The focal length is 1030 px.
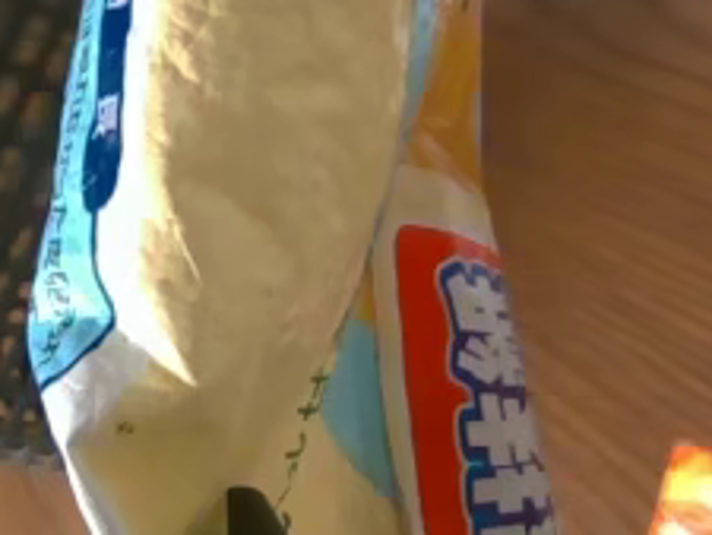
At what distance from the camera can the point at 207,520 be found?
0.271 feet

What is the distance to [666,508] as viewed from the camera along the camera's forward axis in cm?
37.4

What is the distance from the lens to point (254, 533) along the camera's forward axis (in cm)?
8.2

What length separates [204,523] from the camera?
8.2cm

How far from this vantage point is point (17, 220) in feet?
1.85

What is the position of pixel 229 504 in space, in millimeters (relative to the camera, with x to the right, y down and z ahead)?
(-11, 20, 86)

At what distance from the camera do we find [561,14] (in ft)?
1.78

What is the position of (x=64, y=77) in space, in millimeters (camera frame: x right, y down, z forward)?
(-161, -105, 545)

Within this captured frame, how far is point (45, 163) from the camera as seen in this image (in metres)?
0.56

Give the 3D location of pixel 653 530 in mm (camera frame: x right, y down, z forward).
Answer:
(97, 87, 375)

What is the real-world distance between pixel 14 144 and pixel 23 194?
0.03 metres

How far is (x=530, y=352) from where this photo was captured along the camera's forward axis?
1.583 feet

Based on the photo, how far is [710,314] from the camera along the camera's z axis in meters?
0.42
